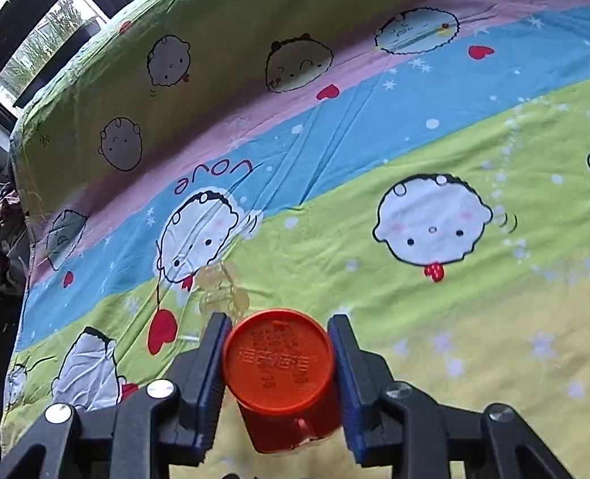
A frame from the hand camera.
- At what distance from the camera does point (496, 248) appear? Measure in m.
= 0.180
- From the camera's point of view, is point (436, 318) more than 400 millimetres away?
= nope
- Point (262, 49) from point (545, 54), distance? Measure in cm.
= 33.5
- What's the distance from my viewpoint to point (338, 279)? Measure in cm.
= 22.6
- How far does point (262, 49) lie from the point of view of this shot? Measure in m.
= 0.403
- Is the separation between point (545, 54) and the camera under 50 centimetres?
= yep
